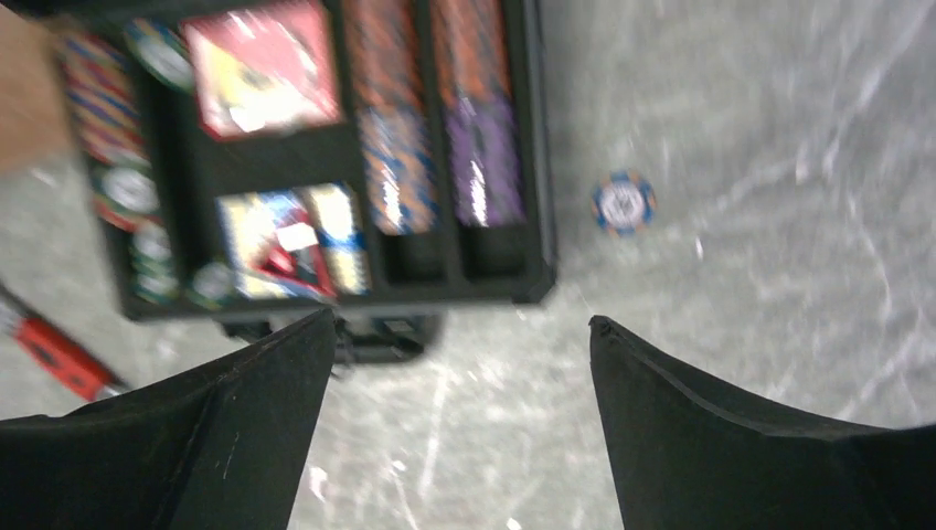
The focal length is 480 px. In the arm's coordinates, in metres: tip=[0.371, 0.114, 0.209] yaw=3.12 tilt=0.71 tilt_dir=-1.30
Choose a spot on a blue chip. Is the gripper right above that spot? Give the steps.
Blue chip: at (621, 199)
Where the gripper would land: (526, 248)
Gap right in the image ≈ 0.056 m
Gap up in the image ≈ 0.027 m
Image right, in the arm's axes = (cos(yaw), sin(yaw)) = (cos(3.12), sin(3.12)) = (-1.000, 0.022)
Image up, in the arm's axes = (-sin(yaw), cos(yaw)) = (-0.022, -1.000)
Move = gap right * image right + gap up * image up = 0.056 * (-1.000, 0.022) + 0.027 * (-0.022, -1.000) = (-0.057, -0.026) m
Target = tip + move = (0.371, 0.114) + (-0.057, -0.026) = (0.314, 0.088) m
Length of the move = sqrt((-0.057)^2 + (-0.026)^2) = 0.063 m
Lined up (within 0.02 m)? 0.063 >= 0.02, so no
